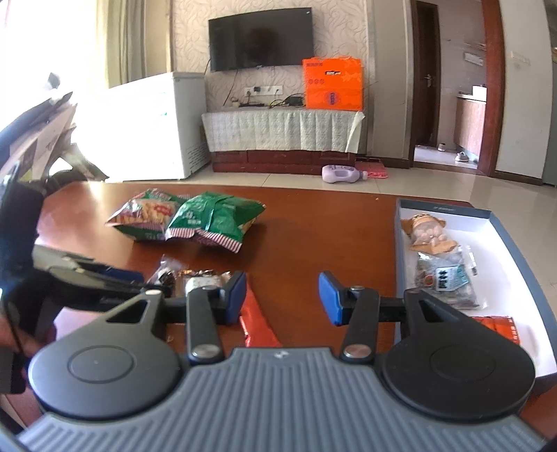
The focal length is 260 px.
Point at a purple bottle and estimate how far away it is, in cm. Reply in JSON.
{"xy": [331, 173], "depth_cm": 180.5}
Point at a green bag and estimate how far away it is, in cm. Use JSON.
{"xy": [211, 218], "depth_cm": 31.1}
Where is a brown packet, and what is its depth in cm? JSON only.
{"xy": [426, 229], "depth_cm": 29.4}
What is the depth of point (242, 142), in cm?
198.4
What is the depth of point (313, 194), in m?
0.508
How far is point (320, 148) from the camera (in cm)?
188.0
